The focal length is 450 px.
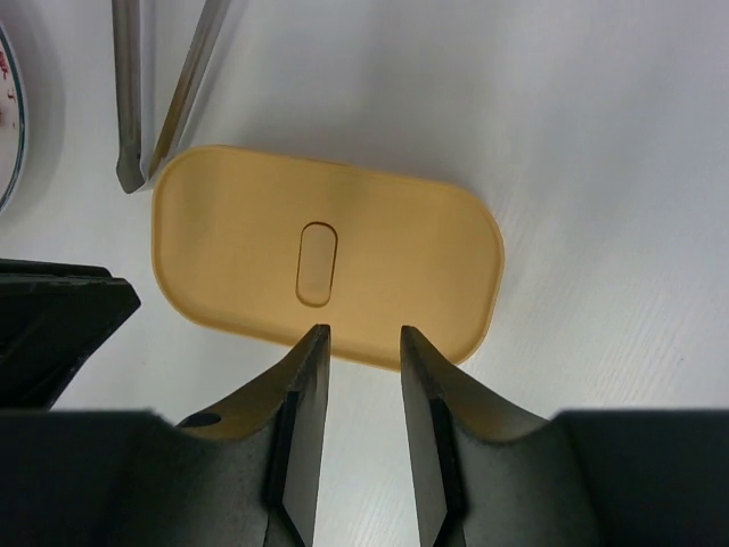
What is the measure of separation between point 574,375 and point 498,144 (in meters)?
0.15

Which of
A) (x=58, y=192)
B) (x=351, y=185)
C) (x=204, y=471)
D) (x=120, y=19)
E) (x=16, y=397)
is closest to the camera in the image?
(x=204, y=471)

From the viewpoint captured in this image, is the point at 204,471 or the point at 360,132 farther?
the point at 360,132

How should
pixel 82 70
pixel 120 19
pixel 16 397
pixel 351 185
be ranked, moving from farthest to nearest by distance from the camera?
pixel 82 70, pixel 120 19, pixel 351 185, pixel 16 397

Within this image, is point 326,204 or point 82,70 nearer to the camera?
point 326,204

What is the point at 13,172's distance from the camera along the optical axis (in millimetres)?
285

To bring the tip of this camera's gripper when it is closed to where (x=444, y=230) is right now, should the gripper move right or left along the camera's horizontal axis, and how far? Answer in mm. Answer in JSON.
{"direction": "right", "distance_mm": 39}

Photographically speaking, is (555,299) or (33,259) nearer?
(555,299)

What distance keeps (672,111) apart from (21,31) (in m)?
0.39

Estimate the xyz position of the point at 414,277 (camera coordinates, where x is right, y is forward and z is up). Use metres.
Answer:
(0.023, 0.226, 0.000)

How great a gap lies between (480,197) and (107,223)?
0.819ft

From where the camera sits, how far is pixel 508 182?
253 mm

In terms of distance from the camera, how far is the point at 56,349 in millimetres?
142

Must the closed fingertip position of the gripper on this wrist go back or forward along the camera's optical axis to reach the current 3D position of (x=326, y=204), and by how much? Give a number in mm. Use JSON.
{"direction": "forward", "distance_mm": 76}

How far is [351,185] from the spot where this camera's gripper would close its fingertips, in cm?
9.7

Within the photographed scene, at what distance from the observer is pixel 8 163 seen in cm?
29.7

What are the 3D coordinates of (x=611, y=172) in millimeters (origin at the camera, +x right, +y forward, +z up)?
(133, 243, 58)

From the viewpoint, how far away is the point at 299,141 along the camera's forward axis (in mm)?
268

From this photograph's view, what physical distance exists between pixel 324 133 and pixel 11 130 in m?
0.21

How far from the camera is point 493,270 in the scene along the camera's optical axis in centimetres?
21.8

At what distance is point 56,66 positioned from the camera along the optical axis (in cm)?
28.3

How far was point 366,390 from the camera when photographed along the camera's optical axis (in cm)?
30.3

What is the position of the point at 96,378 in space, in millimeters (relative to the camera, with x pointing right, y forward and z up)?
(-211, 342, -78)

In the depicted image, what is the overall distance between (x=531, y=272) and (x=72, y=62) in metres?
0.32

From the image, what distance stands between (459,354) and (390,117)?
0.14m

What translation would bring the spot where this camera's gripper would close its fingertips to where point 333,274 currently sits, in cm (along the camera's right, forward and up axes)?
(-1.7, 8.4, 2.2)

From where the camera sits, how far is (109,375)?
1.112 ft
